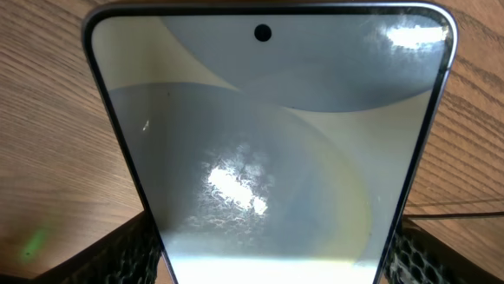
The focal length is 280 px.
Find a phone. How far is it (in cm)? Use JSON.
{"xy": [271, 96], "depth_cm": 6.2}
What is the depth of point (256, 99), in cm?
6.3
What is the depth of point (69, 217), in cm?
25.3
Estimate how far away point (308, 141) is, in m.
0.068
